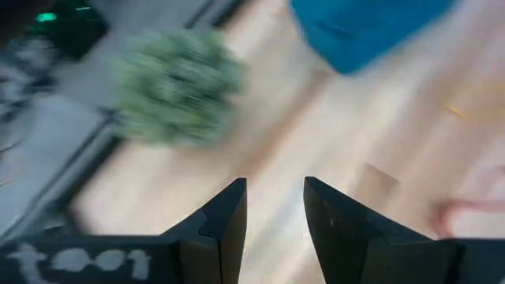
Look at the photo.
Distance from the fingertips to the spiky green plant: 17.6 cm.
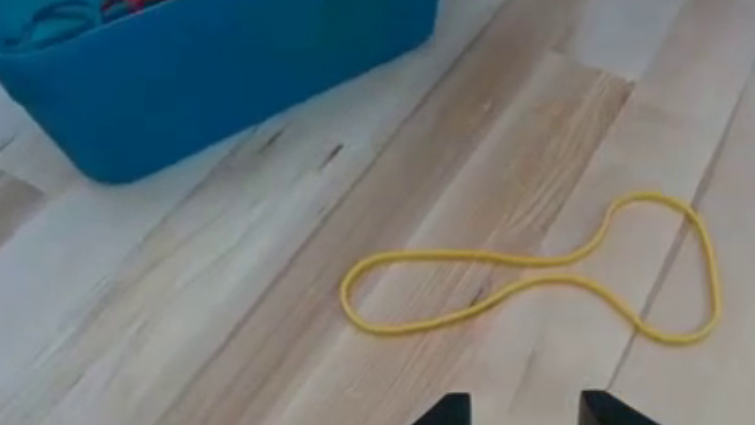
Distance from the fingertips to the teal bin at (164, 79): 19.6 cm.
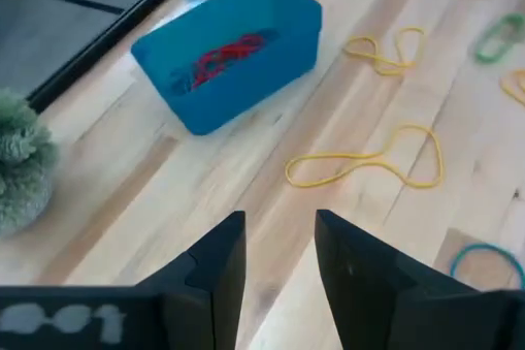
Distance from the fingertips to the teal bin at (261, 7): 36.8 cm.
